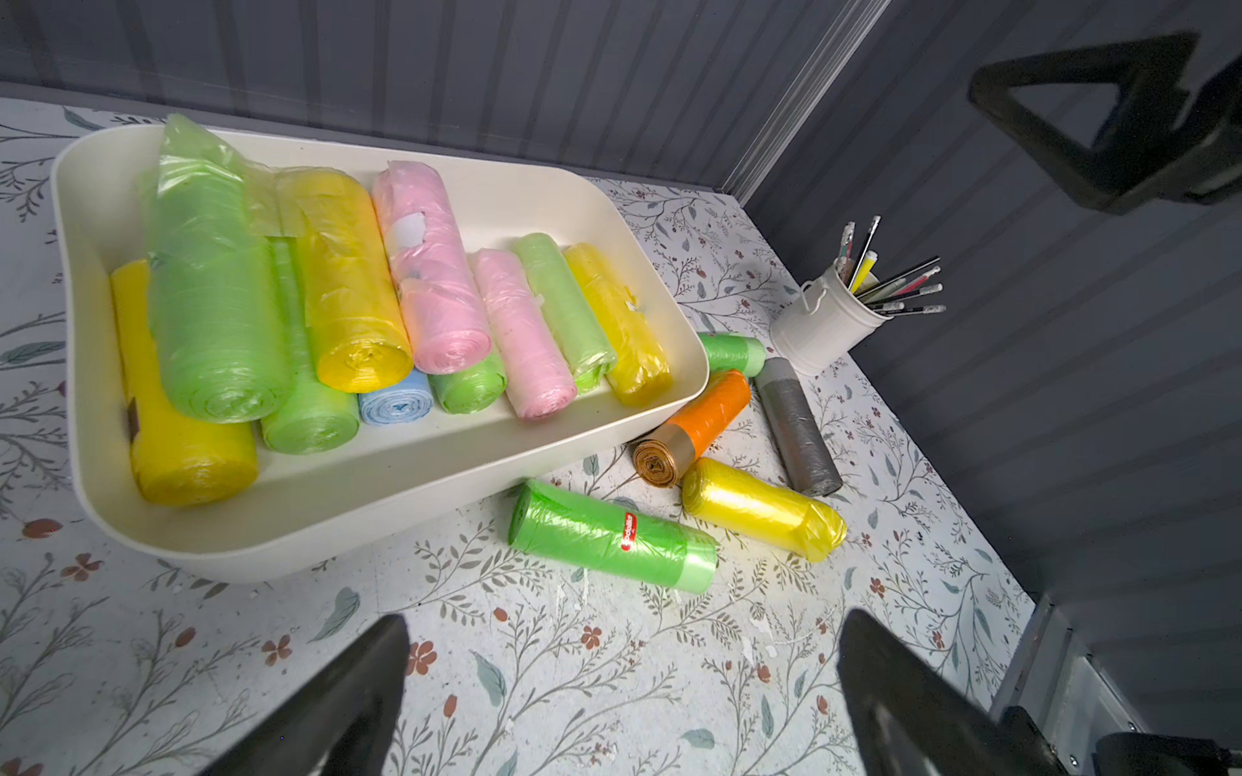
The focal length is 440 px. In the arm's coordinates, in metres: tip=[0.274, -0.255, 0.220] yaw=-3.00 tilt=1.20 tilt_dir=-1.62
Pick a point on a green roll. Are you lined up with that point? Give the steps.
Green roll: pixel (576, 529)
Spot straight below the gripper: (458, 714)
Error right in the picture ~ 0.046 m
Error up in the picture ~ 0.091 m
Picture right, in the arm's axes = (cos(yaw), sin(yaw)) = (cos(-3.00), sin(-3.00)) = (-0.990, -0.141)
Picture up, in the arm's axes = (-sin(yaw), cos(yaw)) = (0.141, -0.990)
Move = error right * picture right + error up * picture up = 0.046 * (-0.990, -0.141) + 0.091 * (0.141, -0.990) = (-0.033, -0.097) m
Goal = tip + move = (0.274, -0.255) + (-0.033, -0.097) = (0.241, -0.352) m
Length of the move = sqrt((-0.033)**2 + (-0.097)**2) = 0.102 m
Lined up (within 0.02 m)? 0.102 >= 0.02, so no
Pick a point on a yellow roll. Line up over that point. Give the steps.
Yellow roll: pixel (356, 330)
Spot straight below the gripper: (458, 714)
Error right in the picture ~ -0.103 m
Error up in the picture ~ 0.149 m
Picture right, in the arm's axes = (cos(yaw), sin(yaw)) = (cos(-3.00), sin(-3.00)) = (-0.990, -0.141)
Picture up, in the arm's axes = (-sin(yaw), cos(yaw)) = (0.141, -0.990)
Move = error right * picture right + error up * picture up = -0.103 * (-0.990, -0.141) + 0.149 * (0.141, -0.990) = (0.123, -0.133) m
Goal = tip + move = (0.274, -0.255) + (0.123, -0.133) = (0.397, -0.388) m
Length of the move = sqrt(0.123**2 + (-0.133)**2) = 0.181 m
Already lined up (within 0.02 m)? 0.181 >= 0.02, so no
